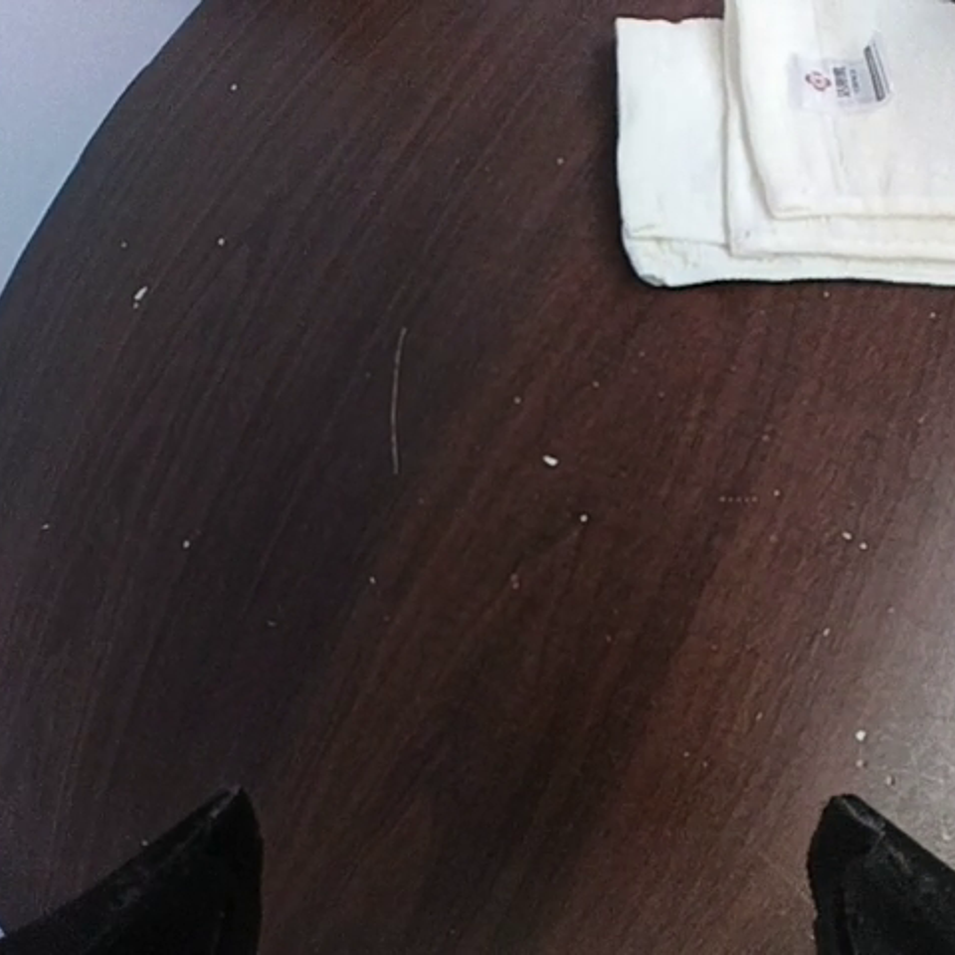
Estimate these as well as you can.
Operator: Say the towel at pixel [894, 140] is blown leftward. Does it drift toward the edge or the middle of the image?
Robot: the middle
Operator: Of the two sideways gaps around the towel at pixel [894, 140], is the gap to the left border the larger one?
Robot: yes
